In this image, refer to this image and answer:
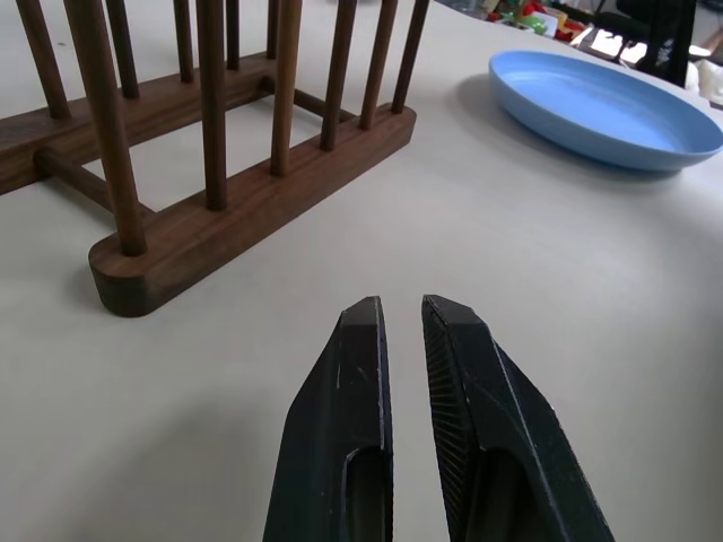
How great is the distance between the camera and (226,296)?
178 mm

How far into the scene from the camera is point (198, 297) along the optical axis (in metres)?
0.174

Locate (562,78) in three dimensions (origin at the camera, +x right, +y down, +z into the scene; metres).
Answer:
(0.207, -0.202, 0.459)

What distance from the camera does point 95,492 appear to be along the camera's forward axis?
4.58 inches

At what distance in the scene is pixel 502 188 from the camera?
285 millimetres

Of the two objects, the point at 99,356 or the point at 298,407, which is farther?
the point at 99,356

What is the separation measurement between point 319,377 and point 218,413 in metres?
0.083

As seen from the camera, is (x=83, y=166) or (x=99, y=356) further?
(x=83, y=166)

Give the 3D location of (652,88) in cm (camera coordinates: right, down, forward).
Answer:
(28.2, -17.9, 42.9)

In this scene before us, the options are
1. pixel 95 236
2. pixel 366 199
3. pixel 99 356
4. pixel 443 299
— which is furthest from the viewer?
pixel 366 199

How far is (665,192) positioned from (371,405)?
1.149ft

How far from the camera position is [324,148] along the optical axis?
238mm

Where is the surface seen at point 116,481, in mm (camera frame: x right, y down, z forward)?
(-67, 57, 119)

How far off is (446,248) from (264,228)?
91 millimetres

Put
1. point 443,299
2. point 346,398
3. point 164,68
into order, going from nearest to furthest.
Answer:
point 346,398 → point 443,299 → point 164,68

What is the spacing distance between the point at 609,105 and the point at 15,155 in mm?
473

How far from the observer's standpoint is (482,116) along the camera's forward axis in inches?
14.29

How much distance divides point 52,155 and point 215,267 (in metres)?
0.097

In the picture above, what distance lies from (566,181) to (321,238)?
0.627ft

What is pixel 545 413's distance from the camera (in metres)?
0.066

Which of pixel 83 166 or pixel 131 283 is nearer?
pixel 131 283

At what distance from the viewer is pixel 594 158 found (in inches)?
13.16

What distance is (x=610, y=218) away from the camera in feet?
0.924
